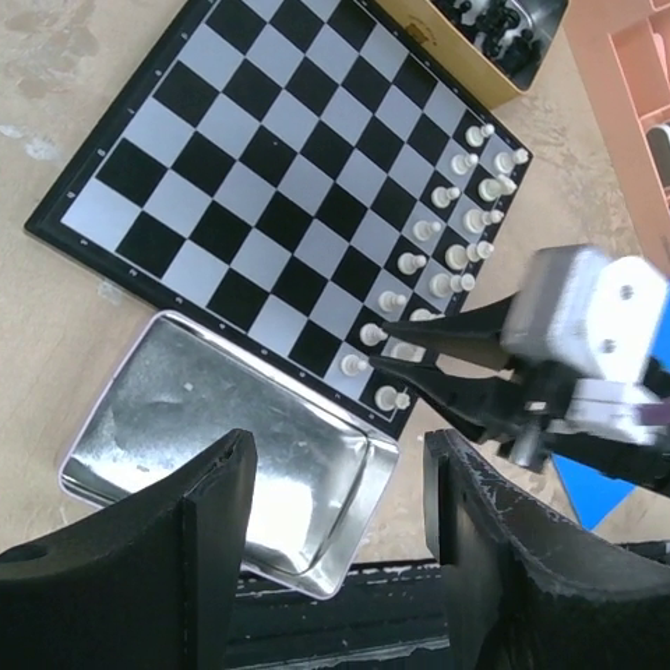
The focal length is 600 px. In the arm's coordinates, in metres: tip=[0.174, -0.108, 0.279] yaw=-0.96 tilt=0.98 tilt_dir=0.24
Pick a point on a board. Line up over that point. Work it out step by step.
Board: pixel (240, 196)
Where the gripper would land: (162, 398)
Error right in the image ≈ 0.043 m
Error up in the image ≈ 0.132 m
Image right, in the arm's axes = (cos(yaw), sin(yaw)) = (cos(-0.96), sin(-0.96)) = (0.574, -0.819)
Image up, in the arm's axes = (-sin(yaw), cos(yaw)) = (0.819, 0.574)
Move = error right · image right + error up · image up = 0.043 · (0.574, -0.819) + 0.132 · (0.819, 0.574) = (0.133, 0.041) m
Goal = tip + move = (0.174, -0.108) + (0.133, 0.041) = (0.307, -0.067) m
Length of the move = √(0.133² + 0.041²) = 0.139 m
Lined up before moving (within 0.02 m)? 0.139 ≥ 0.02, so no
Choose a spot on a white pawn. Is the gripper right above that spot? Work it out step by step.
White pawn: pixel (412, 261)
Where the gripper would land: (162, 398)
Error right in the image ≈ 0.170 m
Error up in the image ≈ 0.100 m
Image right, in the arm's axes = (cos(yaw), sin(yaw)) = (cos(-0.96), sin(-0.96)) = (0.574, -0.819)
Image up, in the arm's axes = (-sin(yaw), cos(yaw)) = (0.819, 0.574)
Move = error right · image right + error up · image up = 0.170 · (0.574, -0.819) + 0.100 · (0.819, 0.574) = (0.179, -0.082) m
Goal = tip + move = (0.174, -0.108) + (0.179, -0.082) = (0.353, -0.190) m
Length of the move = √(0.179² + (-0.082)²) = 0.197 m
Lined up (within 0.02 m)? 0.197 ≥ 0.02, so no
